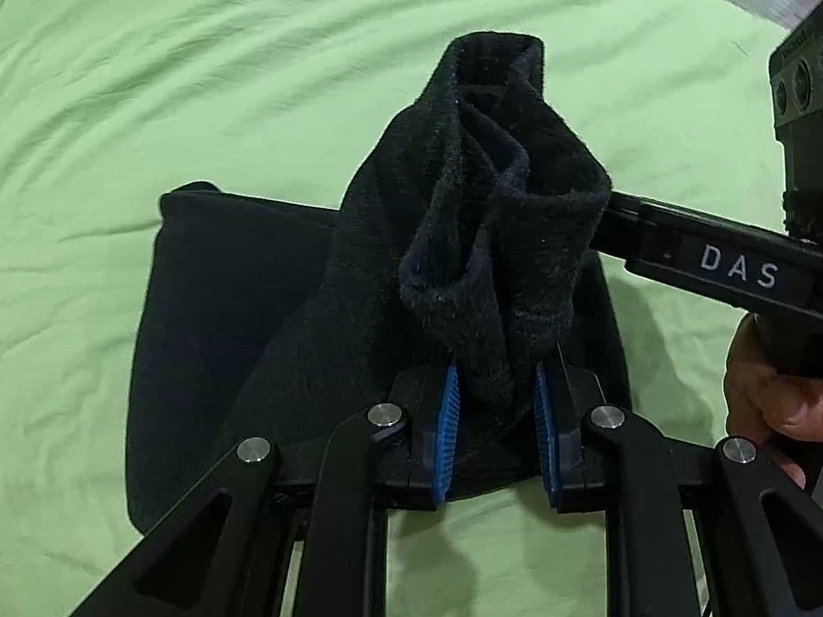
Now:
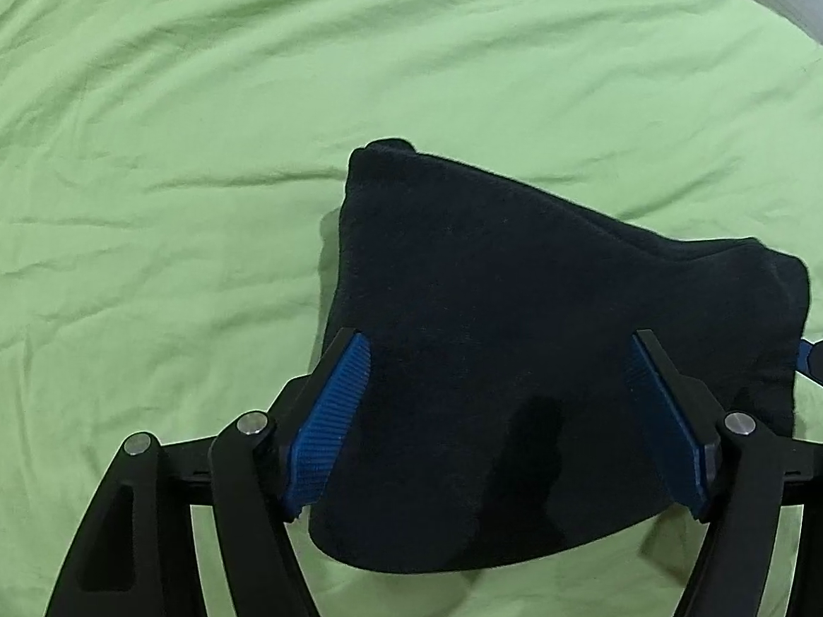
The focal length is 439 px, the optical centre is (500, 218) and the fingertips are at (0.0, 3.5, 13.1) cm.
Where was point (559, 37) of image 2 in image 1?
[416, 56]
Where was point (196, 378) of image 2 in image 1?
[91, 387]
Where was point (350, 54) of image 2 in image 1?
[210, 108]
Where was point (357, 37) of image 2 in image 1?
[218, 92]
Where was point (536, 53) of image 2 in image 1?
[390, 76]
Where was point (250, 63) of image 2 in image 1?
[132, 129]
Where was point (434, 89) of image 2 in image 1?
[281, 126]
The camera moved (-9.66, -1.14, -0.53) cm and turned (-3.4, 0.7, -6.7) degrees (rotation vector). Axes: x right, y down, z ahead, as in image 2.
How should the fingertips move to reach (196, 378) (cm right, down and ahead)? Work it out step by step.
In image 1: (91, 387)
Lens distortion: too large to triangulate
Estimated depth ≈ 14.3 cm
Right of the camera ≈ -12.8 cm
Down from the camera ≈ 6.7 cm
Offset = (right, down, depth) - fingertips = (-12.8, 6.7, 14.3) - (0.0, 3.5, 13.1) = (-12.8, 3.2, 1.2) cm
Is that point where the fingertips would close? no
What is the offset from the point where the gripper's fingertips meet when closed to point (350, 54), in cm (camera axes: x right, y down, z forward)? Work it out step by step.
In image 1: (210, 108)
Lens distortion: too large to triangulate
Estimated depth ≈ 23.8 cm
Right of the camera ≈ -8.9 cm
Down from the camera ≈ -9.8 cm
Offset = (right, down, depth) - fingertips = (-8.9, -9.8, 23.8) - (0.0, 3.5, 13.1) = (-8.9, -13.3, 10.7) cm
Is that point where the fingertips would close? no
